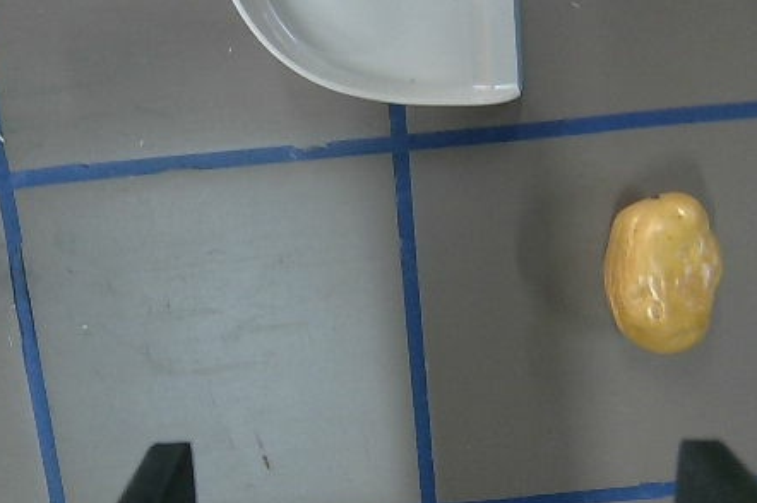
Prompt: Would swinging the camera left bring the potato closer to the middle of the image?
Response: no

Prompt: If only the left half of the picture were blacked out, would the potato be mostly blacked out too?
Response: no

